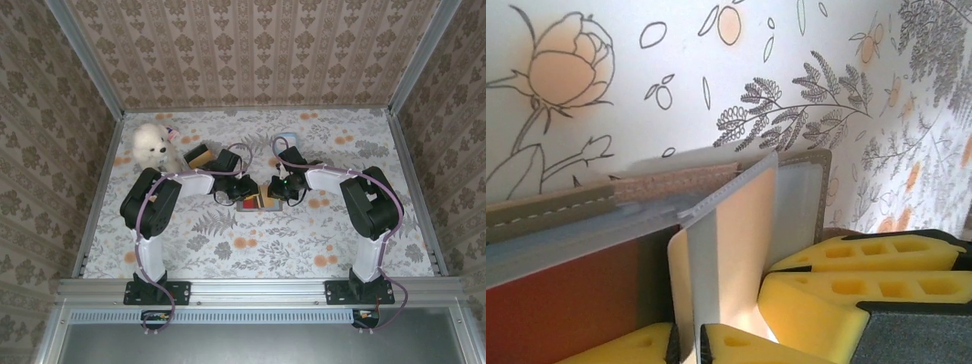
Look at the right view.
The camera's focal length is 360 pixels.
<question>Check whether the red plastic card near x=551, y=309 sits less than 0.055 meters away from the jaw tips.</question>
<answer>yes</answer>
